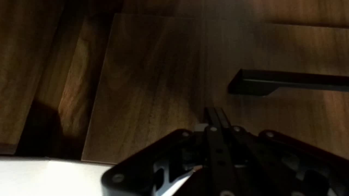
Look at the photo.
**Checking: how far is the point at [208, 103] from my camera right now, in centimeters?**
19 cm

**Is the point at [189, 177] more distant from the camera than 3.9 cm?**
yep

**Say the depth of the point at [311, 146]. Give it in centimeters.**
11 cm

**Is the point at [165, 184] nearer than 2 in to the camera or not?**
nope

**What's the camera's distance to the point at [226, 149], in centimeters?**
10 cm

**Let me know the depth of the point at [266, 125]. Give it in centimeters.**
19 cm

